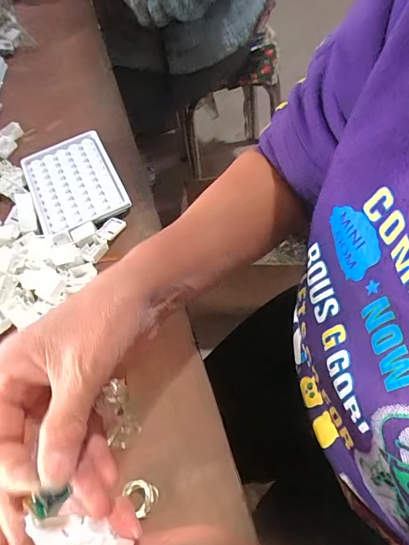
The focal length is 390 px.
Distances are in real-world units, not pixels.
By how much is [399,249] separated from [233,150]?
1.408m

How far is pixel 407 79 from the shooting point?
0.636 ft

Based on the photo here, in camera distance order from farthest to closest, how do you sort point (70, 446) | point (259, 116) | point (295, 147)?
point (259, 116) → point (295, 147) → point (70, 446)

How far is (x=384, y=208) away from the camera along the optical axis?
0.739 ft

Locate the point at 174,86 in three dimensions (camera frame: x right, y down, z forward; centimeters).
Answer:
(-7.0, -43.4, 91.9)

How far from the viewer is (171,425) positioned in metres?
0.304

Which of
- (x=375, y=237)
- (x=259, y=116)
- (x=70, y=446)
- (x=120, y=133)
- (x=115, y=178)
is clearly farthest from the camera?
(x=259, y=116)

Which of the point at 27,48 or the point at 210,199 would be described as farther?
the point at 27,48

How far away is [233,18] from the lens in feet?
2.869

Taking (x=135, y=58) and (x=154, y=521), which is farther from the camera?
(x=135, y=58)

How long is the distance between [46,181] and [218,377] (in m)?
0.345

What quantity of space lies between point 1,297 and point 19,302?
0.88 inches

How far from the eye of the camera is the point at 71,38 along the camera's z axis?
616 mm

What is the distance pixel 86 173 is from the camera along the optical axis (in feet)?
1.470

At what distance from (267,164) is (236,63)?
0.732 meters

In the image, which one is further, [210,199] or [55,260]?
[55,260]

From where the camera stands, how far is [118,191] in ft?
1.406

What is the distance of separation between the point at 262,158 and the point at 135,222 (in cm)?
15.3

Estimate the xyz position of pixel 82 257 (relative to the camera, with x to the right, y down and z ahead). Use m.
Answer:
(-0.121, -0.015, 0.394)

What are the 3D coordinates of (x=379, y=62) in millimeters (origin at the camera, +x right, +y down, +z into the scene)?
(90, -108, 203)

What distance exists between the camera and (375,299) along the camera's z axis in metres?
0.235

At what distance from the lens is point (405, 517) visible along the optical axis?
230 mm

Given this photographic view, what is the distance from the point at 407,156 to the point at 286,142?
13.1cm
